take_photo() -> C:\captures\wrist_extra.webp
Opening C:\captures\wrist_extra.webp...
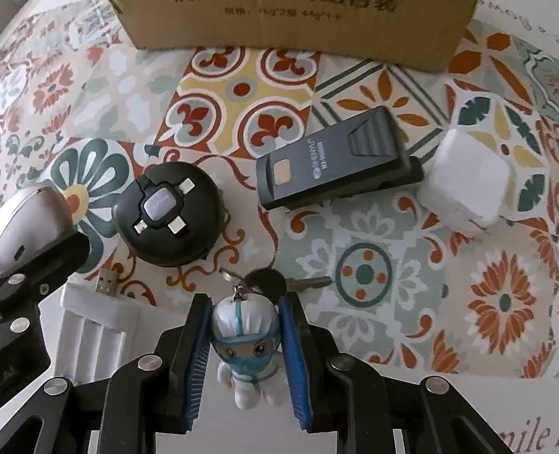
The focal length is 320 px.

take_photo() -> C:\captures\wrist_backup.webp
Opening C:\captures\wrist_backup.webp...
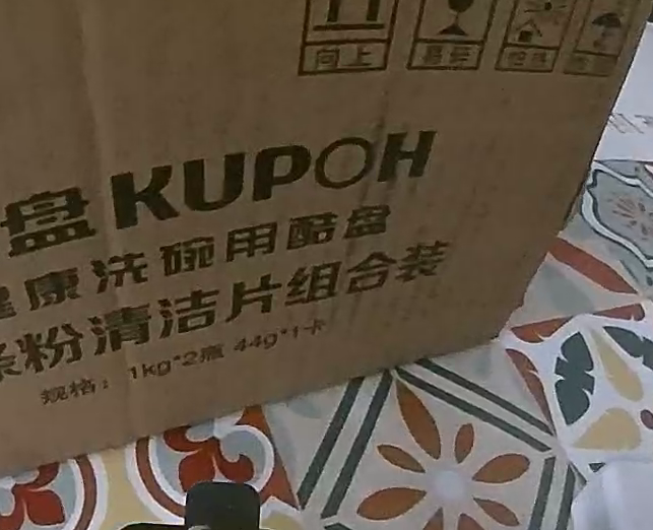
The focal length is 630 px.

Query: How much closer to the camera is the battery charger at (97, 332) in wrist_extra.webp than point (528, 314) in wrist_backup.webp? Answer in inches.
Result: 3.3 in
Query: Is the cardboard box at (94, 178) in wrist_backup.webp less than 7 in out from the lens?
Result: Yes
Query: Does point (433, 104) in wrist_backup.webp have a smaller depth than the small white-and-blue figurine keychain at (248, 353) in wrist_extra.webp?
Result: No
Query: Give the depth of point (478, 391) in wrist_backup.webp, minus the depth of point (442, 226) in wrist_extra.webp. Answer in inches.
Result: 1.5 in
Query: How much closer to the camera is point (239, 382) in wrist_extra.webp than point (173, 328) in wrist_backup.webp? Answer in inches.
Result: 1.1 in
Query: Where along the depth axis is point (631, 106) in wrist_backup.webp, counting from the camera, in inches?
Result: 16.4 in
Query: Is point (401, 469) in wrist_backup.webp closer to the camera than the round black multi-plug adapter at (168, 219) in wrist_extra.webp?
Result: No
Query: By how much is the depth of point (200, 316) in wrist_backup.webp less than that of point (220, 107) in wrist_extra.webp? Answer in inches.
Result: 2.0 in
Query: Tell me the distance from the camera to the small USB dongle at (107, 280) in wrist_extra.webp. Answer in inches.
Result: 6.2 in
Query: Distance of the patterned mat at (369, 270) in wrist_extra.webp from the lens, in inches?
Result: 6.1 in
